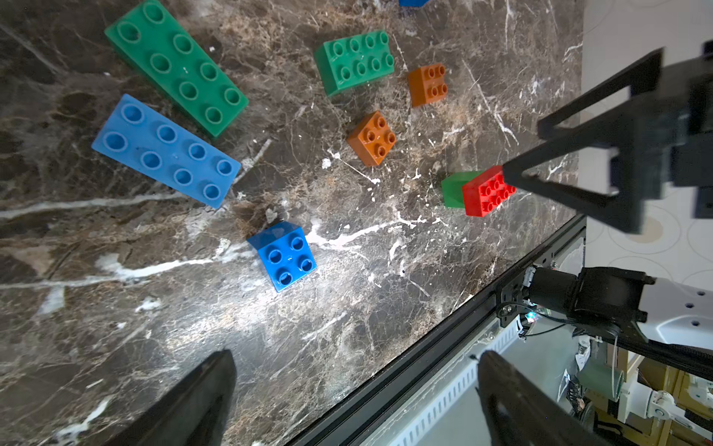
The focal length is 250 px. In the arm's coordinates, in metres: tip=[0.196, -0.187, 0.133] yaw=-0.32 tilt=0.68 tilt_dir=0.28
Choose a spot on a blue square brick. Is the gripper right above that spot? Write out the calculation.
Blue square brick: pixel (285, 255)
Spot straight below the gripper: (282, 292)
Error right in the image ≈ 0.003 m
Error up in the image ≈ 0.024 m
Image right, in the arm's axes = (cos(yaw), sin(yaw)) = (cos(-0.32), sin(-0.32)) = (0.949, -0.315)
Image up, in the arm's axes = (-sin(yaw), cos(yaw)) = (0.315, 0.949)
Move = error right · image right + error up · image up = 0.003 · (0.949, -0.315) + 0.024 · (0.315, 0.949) = (0.010, 0.022) m
Goal = tip + move = (0.196, -0.187) + (0.010, 0.022) = (0.206, -0.165) m
Distance to move = √(0.010² + 0.022²) = 0.024 m
Lined up (within 0.02 m)? 0.024 ≥ 0.02, so no
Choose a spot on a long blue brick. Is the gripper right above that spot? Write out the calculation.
Long blue brick: pixel (166, 152)
Spot straight below the gripper: (282, 292)
Error right in the image ≈ -0.057 m
Error up in the image ≈ 0.084 m
Image right, in the arm's axes = (cos(yaw), sin(yaw)) = (cos(-0.32), sin(-0.32)) = (0.949, -0.315)
Image up, in the arm's axes = (-sin(yaw), cos(yaw)) = (0.315, 0.949)
Move = error right · image right + error up · image up = -0.057 · (0.949, -0.315) + 0.084 · (0.315, 0.949) = (-0.028, 0.098) m
Goal = tip + move = (0.196, -0.187) + (-0.028, 0.098) = (0.168, -0.089) m
Distance to move = √((-0.028)² + 0.098²) = 0.102 m
Lined up (within 0.02 m)? 0.102 ≥ 0.02, so no
